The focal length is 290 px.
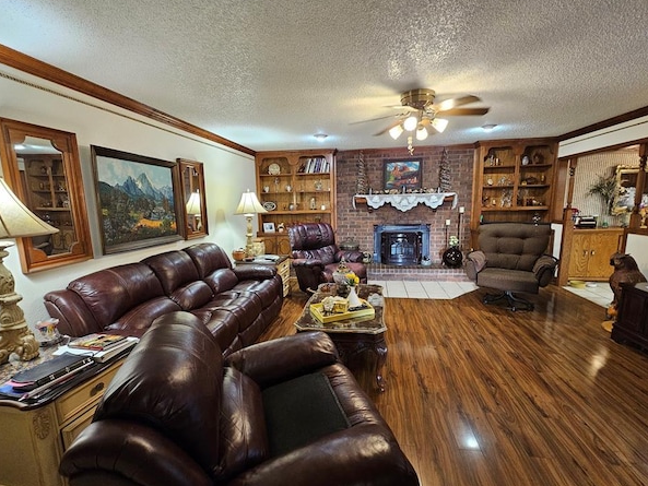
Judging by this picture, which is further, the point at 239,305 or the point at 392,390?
the point at 239,305

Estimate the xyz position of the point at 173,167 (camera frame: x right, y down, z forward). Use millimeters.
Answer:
(-1657, -829, 3291)

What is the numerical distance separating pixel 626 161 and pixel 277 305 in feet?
21.1

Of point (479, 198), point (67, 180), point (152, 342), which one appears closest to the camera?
point (152, 342)

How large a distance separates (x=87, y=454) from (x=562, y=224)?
19.1 feet

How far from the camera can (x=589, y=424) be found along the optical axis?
1808 mm

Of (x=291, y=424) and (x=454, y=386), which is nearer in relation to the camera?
(x=291, y=424)

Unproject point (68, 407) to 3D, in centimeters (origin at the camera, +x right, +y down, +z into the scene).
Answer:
(-116, 75, 135)

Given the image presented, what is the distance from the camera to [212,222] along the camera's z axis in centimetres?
414

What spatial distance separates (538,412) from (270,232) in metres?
4.79

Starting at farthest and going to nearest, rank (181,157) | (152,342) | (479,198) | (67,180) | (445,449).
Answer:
(479,198) > (181,157) > (67,180) > (445,449) > (152,342)

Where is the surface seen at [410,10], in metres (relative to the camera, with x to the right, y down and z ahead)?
(0.43, -1.16, 1.47)

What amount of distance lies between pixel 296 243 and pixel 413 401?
3006 millimetres

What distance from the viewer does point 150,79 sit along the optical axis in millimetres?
2274

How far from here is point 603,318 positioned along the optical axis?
3.32 meters

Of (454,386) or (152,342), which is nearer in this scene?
(152,342)

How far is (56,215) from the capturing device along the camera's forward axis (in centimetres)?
209

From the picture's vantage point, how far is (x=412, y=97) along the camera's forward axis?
2.52 metres

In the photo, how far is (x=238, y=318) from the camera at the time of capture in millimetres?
2593

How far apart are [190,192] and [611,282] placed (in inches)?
194

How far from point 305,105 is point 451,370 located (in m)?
2.77

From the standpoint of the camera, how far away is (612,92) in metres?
2.66

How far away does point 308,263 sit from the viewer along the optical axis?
13.6 feet
